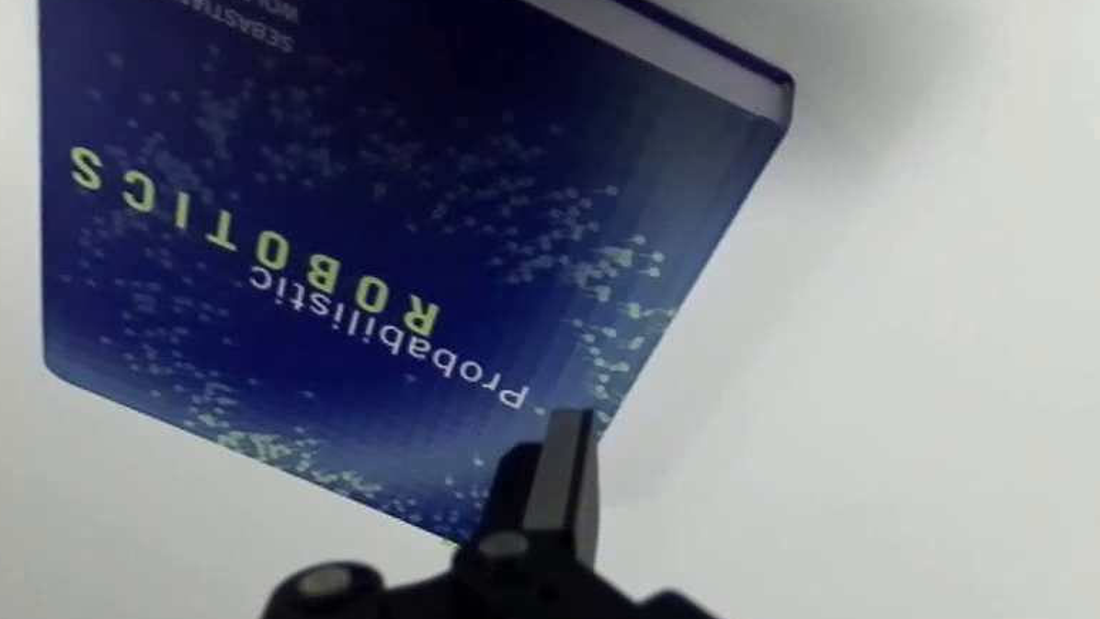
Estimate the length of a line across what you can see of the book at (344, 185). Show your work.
Actual size ≈ 20.2 cm
Edge pixels: (38, 28), (656, 345)
Apparent size = √((656 − 38)² + (345 − 28)²) = 695 px
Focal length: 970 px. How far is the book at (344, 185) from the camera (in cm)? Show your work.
Depth = focal length × actual size ÷ apparent size = 970 × 20.2 ÷ 695 = 28.2 cm
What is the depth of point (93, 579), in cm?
54.1
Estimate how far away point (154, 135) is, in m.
0.30
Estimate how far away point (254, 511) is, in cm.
47.3
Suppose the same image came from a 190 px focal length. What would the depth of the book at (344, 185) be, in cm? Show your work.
Depth = focal length × actual size ÷ apparent size = 190 × 20.2 ÷ 695 = 5.5 cm
